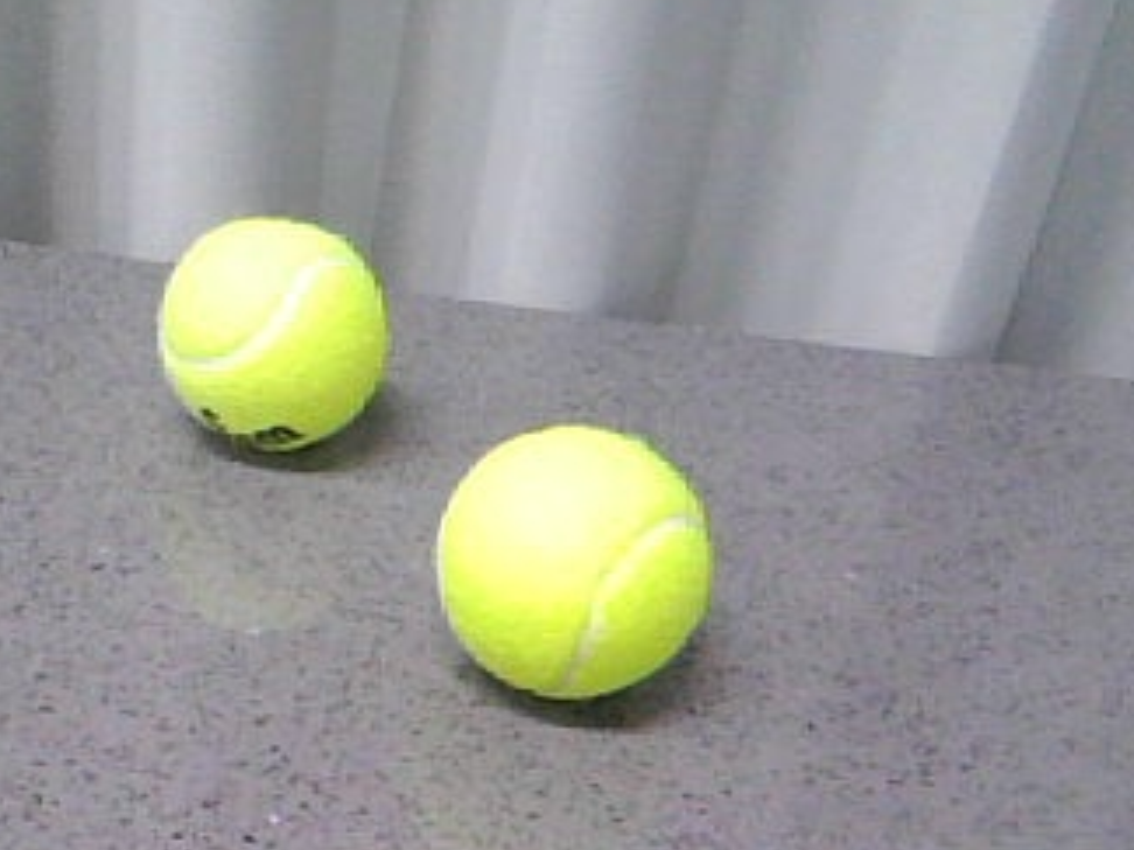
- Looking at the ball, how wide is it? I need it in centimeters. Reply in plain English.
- Width-wise, the ball comes in at 6.6 cm.
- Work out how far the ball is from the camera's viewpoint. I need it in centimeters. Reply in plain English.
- The depth at the ball is 39.1 cm.
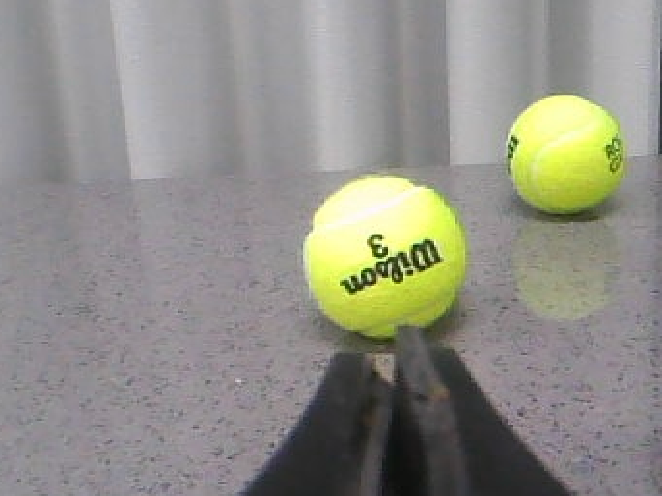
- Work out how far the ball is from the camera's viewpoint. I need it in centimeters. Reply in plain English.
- The depth at the ball is 36.7 cm.
